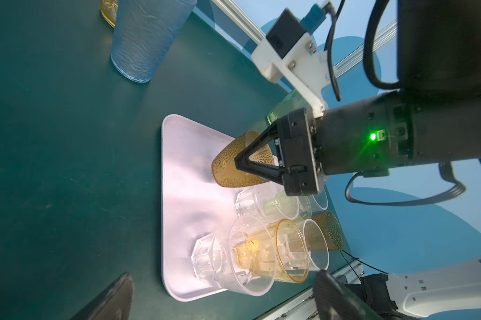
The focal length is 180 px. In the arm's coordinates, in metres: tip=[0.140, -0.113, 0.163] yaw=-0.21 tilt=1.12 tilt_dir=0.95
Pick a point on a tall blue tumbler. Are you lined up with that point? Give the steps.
Tall blue tumbler: at (151, 21)
Where the gripper would land if lowered vertically: (131, 281)
Gap right in the image: about -0.064 m (measured parallel to the ground, though from here the point appears right of the landing spot)
Gap up in the image: about 0.254 m
Image right, in the arm's axes = (cos(yaw), sin(yaw)) = (cos(-0.21), sin(-0.21)) = (0.978, -0.208)
Image up, in the arm's axes = (-sin(yaw), cos(yaw)) = (0.208, 0.978)
Move = gap right * image right + gap up * image up = -0.064 * (0.978, -0.208) + 0.254 * (0.208, 0.978) = (-0.010, 0.262) m
Target = tip + move = (0.140, -0.113) + (-0.010, 0.262) = (0.130, 0.149) m
Length of the move = sqrt((-0.010)^2 + 0.262^2) = 0.262 m
Lined up (within 0.02 m)? 0.262 >= 0.02, so no
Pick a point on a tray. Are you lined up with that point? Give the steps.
Tray: at (197, 203)
Where the gripper would land if lowered vertically: (131, 281)
Gap right in the image: about 0.076 m
Gap up in the image: about 0.099 m
Image right, in the arm's axes = (cos(yaw), sin(yaw)) = (cos(-0.21), sin(-0.21)) = (0.978, -0.208)
Image up, in the arm's axes = (-sin(yaw), cos(yaw)) = (0.208, 0.978)
Move = gap right * image right + gap up * image up = 0.076 * (0.978, -0.208) + 0.099 * (0.208, 0.978) = (0.095, 0.081) m
Target = tip + move = (0.140, -0.113) + (0.095, 0.081) = (0.235, -0.032) m
Length of the move = sqrt(0.095^2 + 0.081^2) = 0.125 m
Lined up (within 0.02 m)? 0.125 >= 0.02, so no
